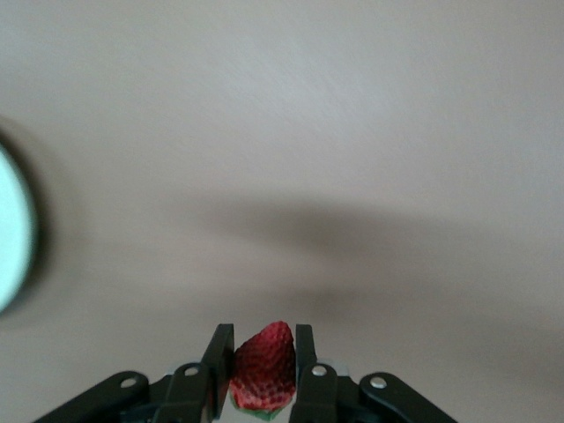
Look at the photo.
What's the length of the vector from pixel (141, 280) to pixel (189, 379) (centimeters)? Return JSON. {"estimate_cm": 20.4}
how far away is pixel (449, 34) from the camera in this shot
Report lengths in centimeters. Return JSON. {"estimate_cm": 23.9}
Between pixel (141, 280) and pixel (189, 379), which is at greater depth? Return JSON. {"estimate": "pixel (141, 280)"}
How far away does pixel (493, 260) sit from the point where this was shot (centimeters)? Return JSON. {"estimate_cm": 26.6}
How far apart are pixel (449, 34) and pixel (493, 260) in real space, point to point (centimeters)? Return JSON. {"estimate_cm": 17.2}
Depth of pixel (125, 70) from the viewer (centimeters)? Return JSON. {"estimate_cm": 26.2}
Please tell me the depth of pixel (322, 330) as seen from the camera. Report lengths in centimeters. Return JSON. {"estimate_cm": 28.9}
